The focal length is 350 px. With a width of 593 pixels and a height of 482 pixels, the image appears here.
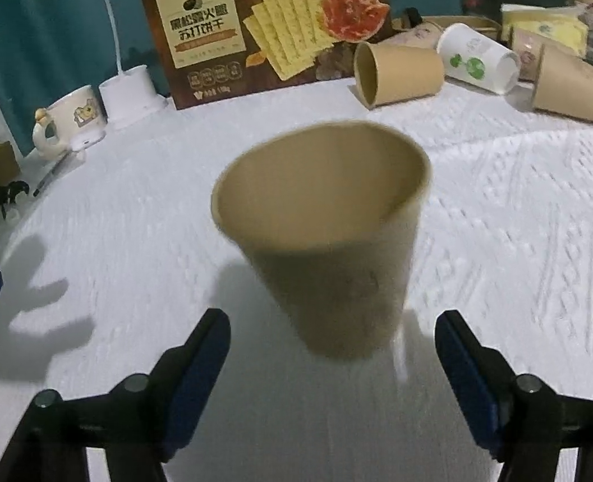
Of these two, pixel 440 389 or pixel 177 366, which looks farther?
pixel 440 389

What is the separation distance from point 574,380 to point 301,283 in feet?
0.42

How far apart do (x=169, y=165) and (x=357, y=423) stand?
11.97 inches

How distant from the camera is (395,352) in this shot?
5.73 inches

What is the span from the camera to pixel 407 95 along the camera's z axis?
31.3cm

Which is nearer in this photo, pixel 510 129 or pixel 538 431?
pixel 538 431

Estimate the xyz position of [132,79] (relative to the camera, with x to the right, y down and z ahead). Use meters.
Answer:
(-0.279, -0.259, 0.479)

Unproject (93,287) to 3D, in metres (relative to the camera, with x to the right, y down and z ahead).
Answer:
(-0.151, 0.036, 0.223)

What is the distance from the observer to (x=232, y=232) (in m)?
0.10

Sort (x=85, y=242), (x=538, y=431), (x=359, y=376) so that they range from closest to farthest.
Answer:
(x=538, y=431)
(x=359, y=376)
(x=85, y=242)

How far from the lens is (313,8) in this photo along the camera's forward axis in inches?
14.20

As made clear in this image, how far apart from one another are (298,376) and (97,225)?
0.24 m

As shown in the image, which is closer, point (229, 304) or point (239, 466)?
point (239, 466)

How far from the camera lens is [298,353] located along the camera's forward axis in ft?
0.52

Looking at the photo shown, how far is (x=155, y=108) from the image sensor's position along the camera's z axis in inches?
19.48

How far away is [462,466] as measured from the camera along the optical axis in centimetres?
10.1

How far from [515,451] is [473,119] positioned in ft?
1.00

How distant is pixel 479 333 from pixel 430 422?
4.9 cm

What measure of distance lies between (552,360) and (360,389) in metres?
0.09

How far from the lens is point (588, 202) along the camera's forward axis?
0.561 feet

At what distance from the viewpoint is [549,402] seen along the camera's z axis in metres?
0.06

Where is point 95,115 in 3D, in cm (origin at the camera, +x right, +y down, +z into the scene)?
(-35.1, -20.5, 49.0)

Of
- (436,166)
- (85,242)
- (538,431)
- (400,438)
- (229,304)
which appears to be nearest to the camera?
(538,431)
